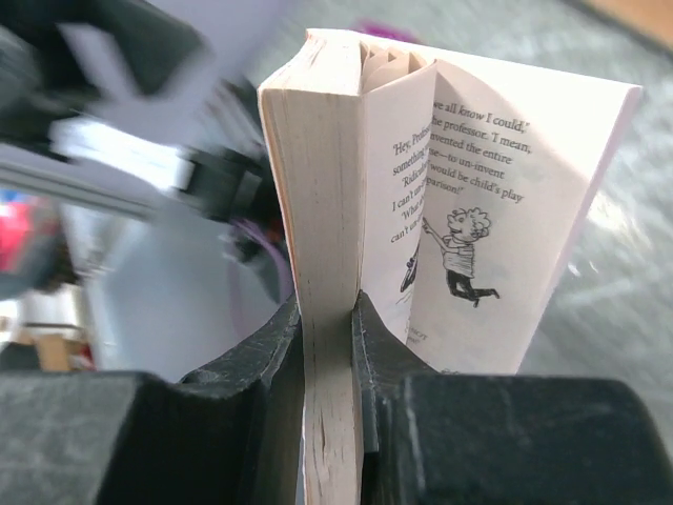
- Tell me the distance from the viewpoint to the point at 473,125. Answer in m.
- 0.160 m.
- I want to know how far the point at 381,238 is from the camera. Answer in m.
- Close to 0.147 m.
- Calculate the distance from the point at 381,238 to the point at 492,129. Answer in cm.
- I'd say 6.1 cm.
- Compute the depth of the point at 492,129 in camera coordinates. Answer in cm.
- Maybe 15.7 cm.
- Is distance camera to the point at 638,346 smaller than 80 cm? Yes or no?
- yes
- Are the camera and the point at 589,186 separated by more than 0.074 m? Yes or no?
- yes
